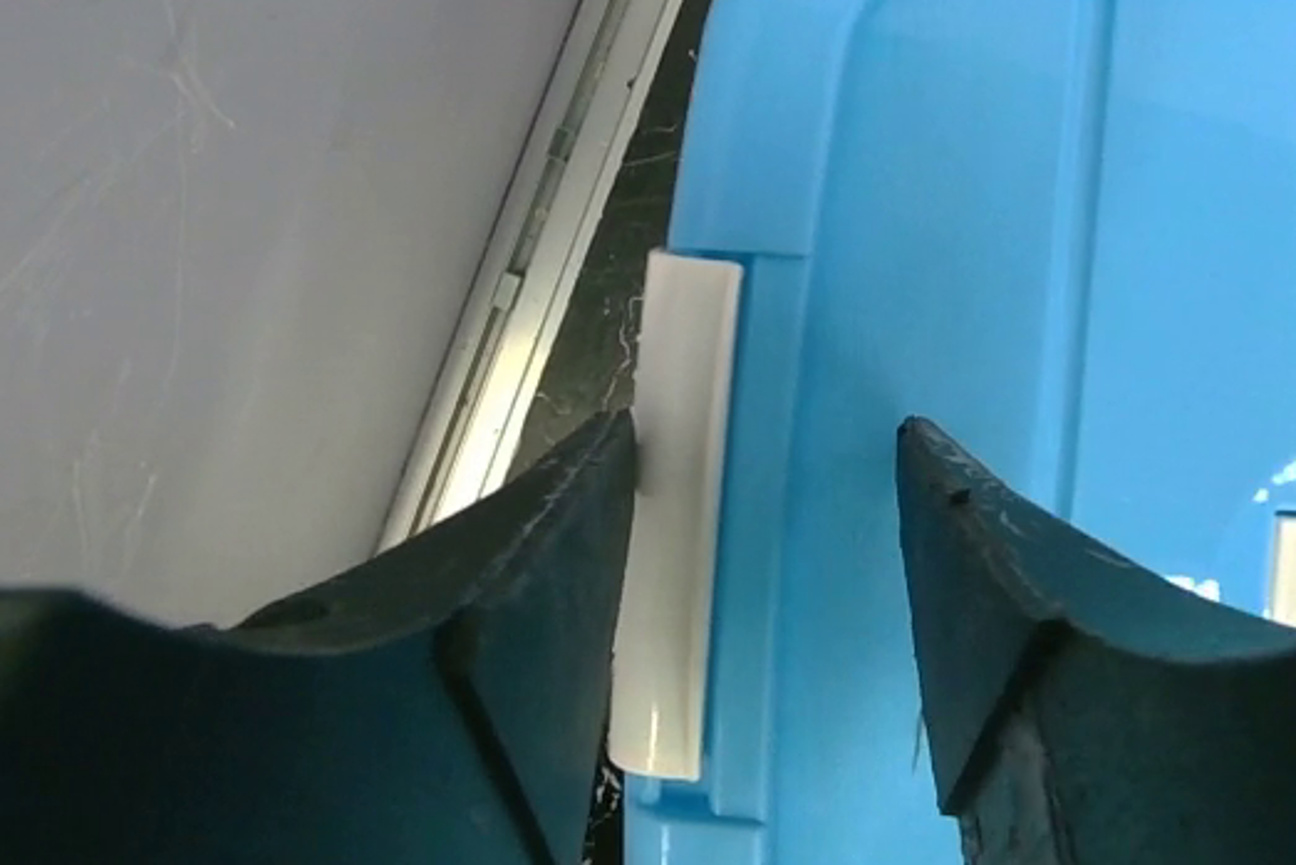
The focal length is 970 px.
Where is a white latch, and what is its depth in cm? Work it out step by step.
Position in the image: (687, 524)
Endpoints: (651, 777), (694, 259)
Apparent span = √((694 - 651)² + (777 - 259)²) = 520 px
Real span ≈ 7.9 cm
Distance from the camera = focal length · real span / apparent span = 970 · 7.9 / 520 = 14.7 cm
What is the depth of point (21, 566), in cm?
19.8
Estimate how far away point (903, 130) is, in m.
0.152
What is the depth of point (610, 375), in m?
0.341
